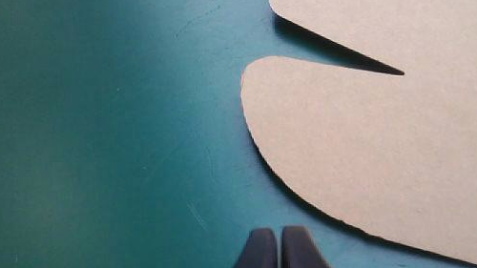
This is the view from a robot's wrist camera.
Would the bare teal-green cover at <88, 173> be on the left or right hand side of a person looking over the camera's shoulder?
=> Left
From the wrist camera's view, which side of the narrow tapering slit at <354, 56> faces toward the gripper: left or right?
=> Left
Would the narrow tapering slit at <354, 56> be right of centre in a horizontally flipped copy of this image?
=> No
